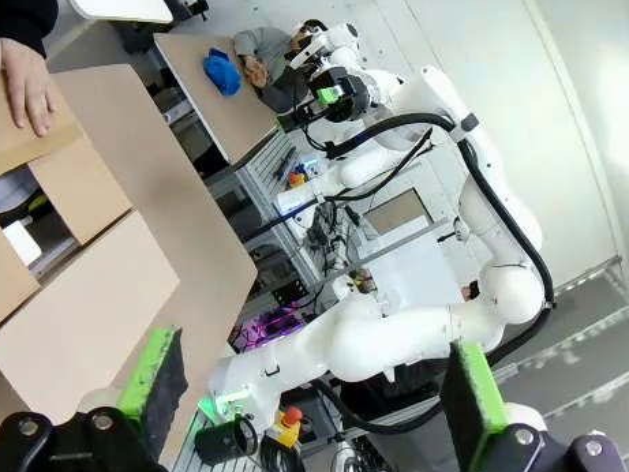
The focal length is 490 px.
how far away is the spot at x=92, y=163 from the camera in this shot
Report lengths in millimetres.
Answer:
605 mm.
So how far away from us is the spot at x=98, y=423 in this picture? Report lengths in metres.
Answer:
0.096 m.
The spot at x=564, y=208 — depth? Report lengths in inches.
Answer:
141.1 in.
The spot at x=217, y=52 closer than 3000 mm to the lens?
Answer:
Yes.
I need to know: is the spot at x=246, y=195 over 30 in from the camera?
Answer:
Yes.
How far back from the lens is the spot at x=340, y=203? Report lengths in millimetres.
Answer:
2925 mm.
